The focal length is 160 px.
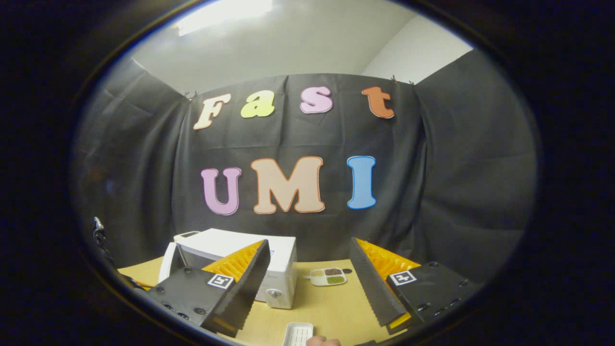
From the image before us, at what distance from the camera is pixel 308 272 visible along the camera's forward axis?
61.1 cm

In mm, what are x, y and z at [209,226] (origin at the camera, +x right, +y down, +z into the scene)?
(-597, 345, 746)

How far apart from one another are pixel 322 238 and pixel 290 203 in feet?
0.889

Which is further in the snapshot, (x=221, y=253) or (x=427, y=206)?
(x=427, y=206)

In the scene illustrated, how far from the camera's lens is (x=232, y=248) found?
0.417 m

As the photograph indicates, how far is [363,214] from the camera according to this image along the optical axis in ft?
2.512

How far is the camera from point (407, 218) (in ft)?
2.504

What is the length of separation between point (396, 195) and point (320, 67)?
2.145m

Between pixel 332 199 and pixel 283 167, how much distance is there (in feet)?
1.033

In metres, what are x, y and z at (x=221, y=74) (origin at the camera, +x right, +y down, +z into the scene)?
(-1.159, -1.548, 1.377)

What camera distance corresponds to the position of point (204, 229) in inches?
29.22

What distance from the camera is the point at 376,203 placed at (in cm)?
77.5

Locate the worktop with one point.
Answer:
[331,305]

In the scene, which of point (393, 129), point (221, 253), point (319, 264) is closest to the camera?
point (221, 253)

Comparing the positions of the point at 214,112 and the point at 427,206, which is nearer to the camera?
the point at 427,206

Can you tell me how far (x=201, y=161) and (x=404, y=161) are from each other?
122.7cm

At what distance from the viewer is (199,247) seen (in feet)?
1.200

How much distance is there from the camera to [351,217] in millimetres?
762
